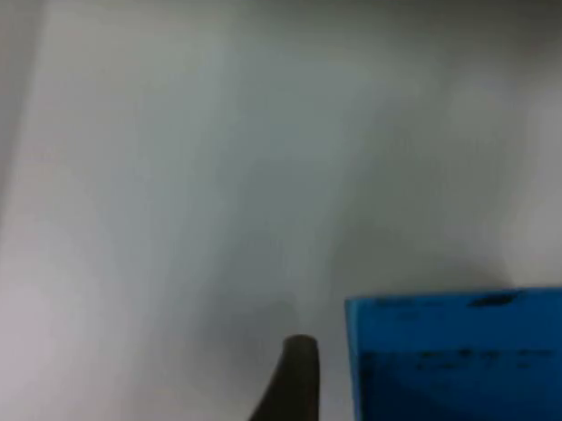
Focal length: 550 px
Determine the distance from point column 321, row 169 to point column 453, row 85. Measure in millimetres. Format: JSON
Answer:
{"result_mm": 46}
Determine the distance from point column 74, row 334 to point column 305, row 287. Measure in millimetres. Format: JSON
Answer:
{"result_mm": 72}
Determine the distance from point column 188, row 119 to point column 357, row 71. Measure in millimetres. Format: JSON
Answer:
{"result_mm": 55}
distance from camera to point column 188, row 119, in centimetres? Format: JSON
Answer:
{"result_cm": 17.7}
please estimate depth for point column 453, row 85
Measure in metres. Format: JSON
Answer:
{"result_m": 0.167}
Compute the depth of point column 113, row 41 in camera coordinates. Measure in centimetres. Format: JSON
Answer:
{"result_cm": 17.9}
